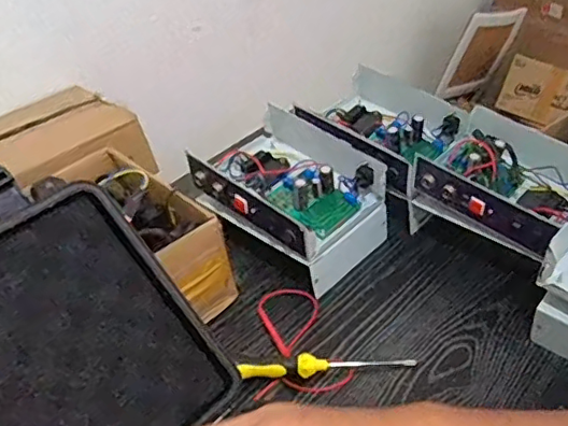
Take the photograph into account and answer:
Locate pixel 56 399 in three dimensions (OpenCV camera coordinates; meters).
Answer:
(-0.167, 0.142, 0.483)

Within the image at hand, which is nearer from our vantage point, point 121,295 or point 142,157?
point 121,295

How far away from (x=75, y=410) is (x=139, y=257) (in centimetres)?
12.6

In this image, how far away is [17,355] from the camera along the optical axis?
0.479 meters

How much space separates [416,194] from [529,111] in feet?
4.142

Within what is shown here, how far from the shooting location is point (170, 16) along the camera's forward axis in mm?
1667

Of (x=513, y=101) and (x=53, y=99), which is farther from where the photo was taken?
(x=513, y=101)

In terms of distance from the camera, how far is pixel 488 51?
1.802m

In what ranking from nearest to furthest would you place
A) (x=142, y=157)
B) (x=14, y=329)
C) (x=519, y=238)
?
(x=14, y=329) → (x=519, y=238) → (x=142, y=157)

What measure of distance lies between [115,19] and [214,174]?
1.052 metres

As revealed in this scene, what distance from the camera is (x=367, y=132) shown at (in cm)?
81.7

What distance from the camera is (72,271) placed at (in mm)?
501

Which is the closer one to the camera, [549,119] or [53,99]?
[53,99]

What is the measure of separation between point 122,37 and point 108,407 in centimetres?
134.3

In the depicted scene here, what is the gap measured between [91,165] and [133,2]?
3.236 ft

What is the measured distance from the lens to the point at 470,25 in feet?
5.826

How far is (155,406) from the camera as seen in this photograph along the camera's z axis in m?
0.505

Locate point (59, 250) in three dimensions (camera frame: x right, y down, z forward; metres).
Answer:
(-0.166, 0.030, 0.498)

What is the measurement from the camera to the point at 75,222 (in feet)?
1.651

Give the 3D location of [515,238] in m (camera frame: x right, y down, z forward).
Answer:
(0.271, 0.028, 0.662)

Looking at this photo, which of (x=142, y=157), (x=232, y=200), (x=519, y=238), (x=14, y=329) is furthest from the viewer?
(x=142, y=157)

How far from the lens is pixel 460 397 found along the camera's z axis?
0.603 meters

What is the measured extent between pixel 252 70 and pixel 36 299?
138.2 cm
